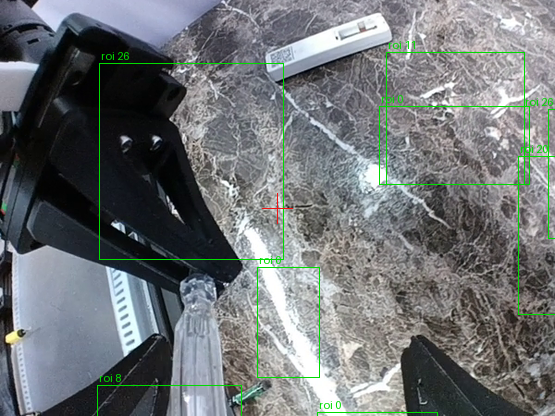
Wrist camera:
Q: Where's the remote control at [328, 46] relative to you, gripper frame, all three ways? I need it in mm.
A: right by 44, up by 96, forward by 303
